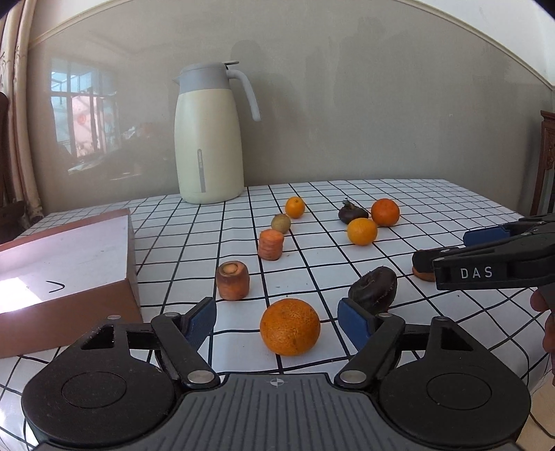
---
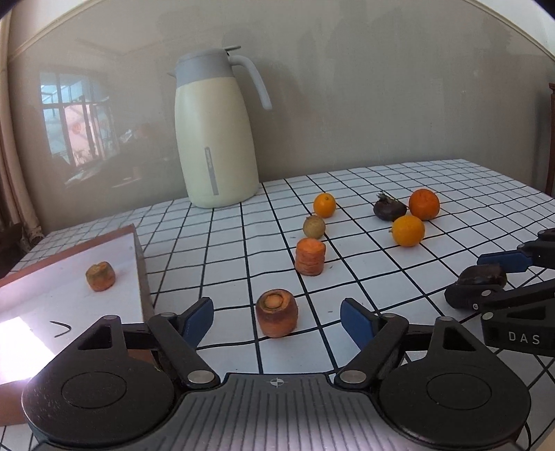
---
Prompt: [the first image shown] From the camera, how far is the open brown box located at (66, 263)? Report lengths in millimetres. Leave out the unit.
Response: 269

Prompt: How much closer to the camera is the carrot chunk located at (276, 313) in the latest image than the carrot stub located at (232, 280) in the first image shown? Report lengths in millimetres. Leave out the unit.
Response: 45

